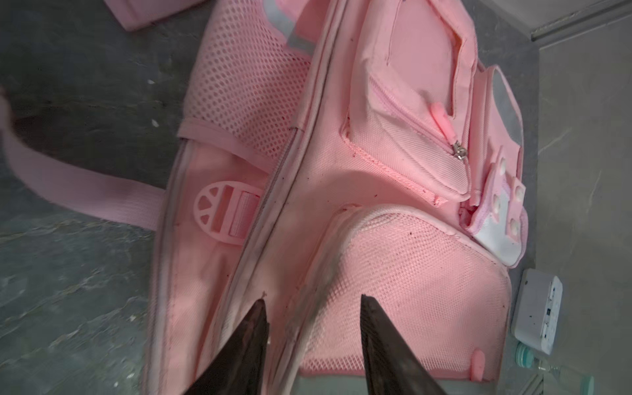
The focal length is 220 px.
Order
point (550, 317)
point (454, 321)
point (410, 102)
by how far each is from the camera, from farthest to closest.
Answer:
point (550, 317) → point (454, 321) → point (410, 102)

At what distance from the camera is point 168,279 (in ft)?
0.360

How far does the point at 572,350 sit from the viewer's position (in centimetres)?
50.3

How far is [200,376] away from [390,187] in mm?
123

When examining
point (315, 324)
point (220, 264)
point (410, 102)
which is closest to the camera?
point (315, 324)

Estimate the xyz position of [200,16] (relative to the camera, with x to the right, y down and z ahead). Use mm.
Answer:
(-81, -116, 156)

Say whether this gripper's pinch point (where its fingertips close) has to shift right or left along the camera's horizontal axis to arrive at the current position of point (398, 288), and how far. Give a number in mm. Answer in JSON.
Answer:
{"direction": "right", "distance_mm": 49}

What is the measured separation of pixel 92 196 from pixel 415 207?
0.195m

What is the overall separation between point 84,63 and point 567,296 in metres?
0.880

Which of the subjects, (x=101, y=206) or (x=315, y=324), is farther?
(x=101, y=206)

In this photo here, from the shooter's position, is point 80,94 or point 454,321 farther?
point 454,321

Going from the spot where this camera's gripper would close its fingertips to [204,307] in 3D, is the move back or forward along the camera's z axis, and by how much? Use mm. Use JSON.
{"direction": "forward", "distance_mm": 22}

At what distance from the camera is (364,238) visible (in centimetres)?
11.4

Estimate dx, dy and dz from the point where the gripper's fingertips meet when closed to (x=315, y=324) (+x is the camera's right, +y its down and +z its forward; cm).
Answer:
(0.0, 0.6, 0.4)

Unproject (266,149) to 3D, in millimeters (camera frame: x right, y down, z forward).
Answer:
(-30, -24, 138)

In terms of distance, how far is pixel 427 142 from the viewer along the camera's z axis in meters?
0.146

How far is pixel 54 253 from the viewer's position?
0.401 feet

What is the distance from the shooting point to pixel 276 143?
0.462 feet

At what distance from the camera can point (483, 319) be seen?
0.183 m

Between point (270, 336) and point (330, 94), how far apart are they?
0.115 m

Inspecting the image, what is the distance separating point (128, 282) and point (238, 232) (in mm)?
81

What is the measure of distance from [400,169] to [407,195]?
0.019 meters

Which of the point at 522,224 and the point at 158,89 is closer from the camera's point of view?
the point at 158,89

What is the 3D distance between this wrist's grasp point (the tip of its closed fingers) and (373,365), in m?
0.030

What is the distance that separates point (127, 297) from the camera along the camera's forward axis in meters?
0.139

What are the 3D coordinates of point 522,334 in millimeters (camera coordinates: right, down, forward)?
(410, 266, 435)

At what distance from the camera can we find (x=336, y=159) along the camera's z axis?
12.0 cm
